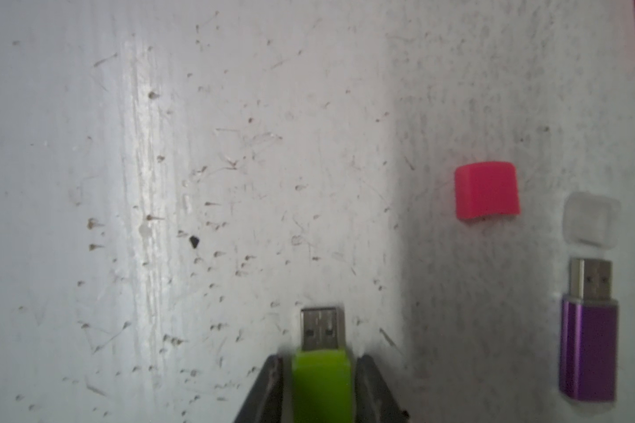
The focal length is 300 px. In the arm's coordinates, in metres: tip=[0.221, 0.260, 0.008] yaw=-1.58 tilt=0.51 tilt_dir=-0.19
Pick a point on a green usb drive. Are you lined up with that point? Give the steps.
Green usb drive: pixel (323, 398)
Where the gripper would land: (321, 372)
Error right in the image ≈ 0.000 m
Error up in the image ≈ -0.005 m
Image right, in the arm's axes = (cos(yaw), sin(yaw)) = (cos(-1.58), sin(-1.58)) = (-0.009, -1.000)
Image up, in the arm's axes = (-sin(yaw), cos(yaw)) = (1.000, -0.009)
Move = error right * image right + error up * image up = 0.000 * (-0.009, -1.000) + (-0.005) * (1.000, -0.009) = (-0.005, 0.000) m
Goal = tip + move = (0.221, 0.260) + (-0.005, 0.000) = (0.216, 0.260) m
Distance to move = sqrt((-0.005)^2 + 0.000^2) = 0.005 m
Lined up (within 0.02 m)? 0.005 < 0.02, so yes
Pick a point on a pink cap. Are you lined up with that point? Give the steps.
Pink cap: pixel (488, 191)
Where the gripper would land: (321, 372)
Error right in the image ≈ 0.053 m
Error up in the image ≈ 0.055 m
Image right, in the arm's axes = (cos(yaw), sin(yaw)) = (cos(-1.58), sin(-1.58)) = (-0.009, -1.000)
Image up, in the arm's axes = (-sin(yaw), cos(yaw)) = (1.000, -0.009)
Move = error right * image right + error up * image up = 0.053 * (-0.009, -1.000) + 0.055 * (1.000, -0.009) = (0.055, -0.053) m
Goal = tip + move = (0.221, 0.260) + (0.055, -0.053) = (0.276, 0.207) m
Distance to move = sqrt(0.055^2 + (-0.053)^2) = 0.076 m
Lined up (within 0.02 m)? 0.076 >= 0.02, so no
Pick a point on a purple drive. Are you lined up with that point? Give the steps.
Purple drive: pixel (588, 348)
Where the gripper would land: (321, 372)
Error right in the image ≈ 0.090 m
Error up in the image ≈ 0.006 m
Image right, in the arm's axes = (cos(yaw), sin(yaw)) = (cos(-1.58), sin(-1.58)) = (-0.009, -1.000)
Image up, in the arm's axes = (-sin(yaw), cos(yaw)) = (1.000, -0.009)
Move = error right * image right + error up * image up = 0.090 * (-0.009, -1.000) + 0.006 * (1.000, -0.009) = (0.005, -0.090) m
Goal = tip + move = (0.221, 0.260) + (0.005, -0.090) = (0.226, 0.170) m
Distance to move = sqrt(0.005^2 + (-0.090)^2) = 0.090 m
Lined up (within 0.02 m)? 0.090 >= 0.02, so no
